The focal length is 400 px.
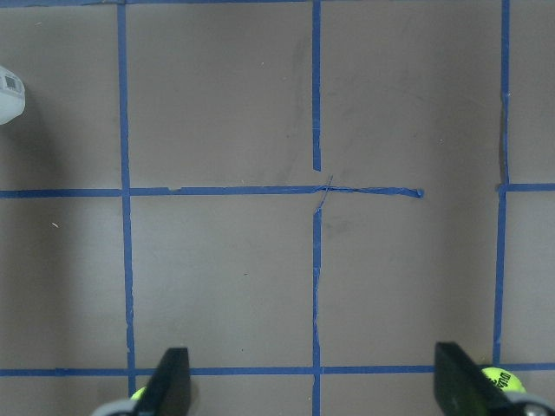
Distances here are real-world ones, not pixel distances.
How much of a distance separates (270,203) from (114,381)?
0.316 metres

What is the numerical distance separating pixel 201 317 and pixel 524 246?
16.85 inches

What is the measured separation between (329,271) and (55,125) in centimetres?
39.4

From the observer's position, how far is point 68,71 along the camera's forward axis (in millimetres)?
500

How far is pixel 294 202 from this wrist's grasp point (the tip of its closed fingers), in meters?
0.360

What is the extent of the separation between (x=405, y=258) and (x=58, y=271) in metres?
0.449

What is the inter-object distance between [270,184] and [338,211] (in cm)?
9.3

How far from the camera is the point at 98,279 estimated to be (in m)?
0.522

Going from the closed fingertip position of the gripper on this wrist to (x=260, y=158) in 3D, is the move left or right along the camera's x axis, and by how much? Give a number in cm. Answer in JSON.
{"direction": "left", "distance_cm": 3.5}

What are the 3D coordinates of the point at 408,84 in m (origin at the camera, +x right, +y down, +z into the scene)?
(0.162, -0.156, 0.502)

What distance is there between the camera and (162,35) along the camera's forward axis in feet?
1.630

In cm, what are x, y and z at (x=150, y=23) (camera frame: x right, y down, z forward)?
(-15.8, -22.9, 49.6)

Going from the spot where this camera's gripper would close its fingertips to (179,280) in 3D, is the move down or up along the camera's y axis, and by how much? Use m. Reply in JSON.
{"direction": "down", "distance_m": 0.034}

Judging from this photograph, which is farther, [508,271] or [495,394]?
[508,271]

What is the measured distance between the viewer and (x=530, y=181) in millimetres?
511

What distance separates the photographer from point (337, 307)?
20.66 inches

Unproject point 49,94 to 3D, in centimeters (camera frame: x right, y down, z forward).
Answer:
(-28.6, -14.5, 50.2)

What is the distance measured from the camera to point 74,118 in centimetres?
50.5

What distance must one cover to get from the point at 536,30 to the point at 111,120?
1.777ft

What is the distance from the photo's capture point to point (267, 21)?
49.6 centimetres

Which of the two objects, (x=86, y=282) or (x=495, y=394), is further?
(x=86, y=282)

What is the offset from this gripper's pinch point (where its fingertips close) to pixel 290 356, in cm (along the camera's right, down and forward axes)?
(0.4, 13.6, 37.0)

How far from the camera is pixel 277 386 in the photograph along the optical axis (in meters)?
0.533

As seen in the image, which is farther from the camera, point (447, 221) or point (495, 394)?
point (447, 221)

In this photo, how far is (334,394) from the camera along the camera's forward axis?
1.752 feet
